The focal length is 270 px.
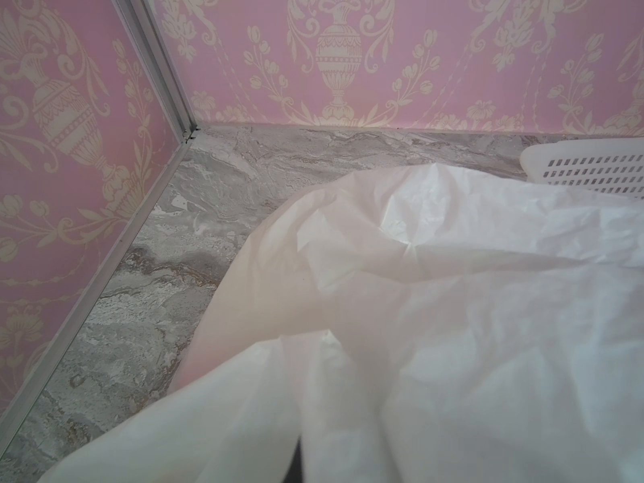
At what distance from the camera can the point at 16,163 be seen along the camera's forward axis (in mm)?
310

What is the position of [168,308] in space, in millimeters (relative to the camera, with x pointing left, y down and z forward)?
(179, 73, 325)

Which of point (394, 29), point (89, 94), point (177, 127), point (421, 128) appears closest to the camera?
point (89, 94)

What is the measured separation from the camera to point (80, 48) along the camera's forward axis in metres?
0.371

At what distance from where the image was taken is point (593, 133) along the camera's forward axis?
52.7cm

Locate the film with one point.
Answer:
(492, 293)

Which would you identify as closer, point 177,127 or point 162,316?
point 162,316

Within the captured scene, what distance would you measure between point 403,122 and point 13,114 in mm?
568

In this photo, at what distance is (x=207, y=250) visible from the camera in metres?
0.373

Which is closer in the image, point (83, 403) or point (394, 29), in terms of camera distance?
point (83, 403)

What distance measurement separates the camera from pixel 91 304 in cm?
33.3

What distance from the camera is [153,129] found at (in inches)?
20.39

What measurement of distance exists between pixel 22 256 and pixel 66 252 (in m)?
0.048

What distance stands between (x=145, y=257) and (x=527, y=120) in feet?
2.320

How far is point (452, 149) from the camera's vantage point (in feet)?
1.601

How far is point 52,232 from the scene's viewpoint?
0.352 m

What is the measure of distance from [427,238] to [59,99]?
46.5cm

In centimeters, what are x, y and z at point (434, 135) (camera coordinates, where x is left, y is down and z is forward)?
(-21.9, -19.3, 51.6)
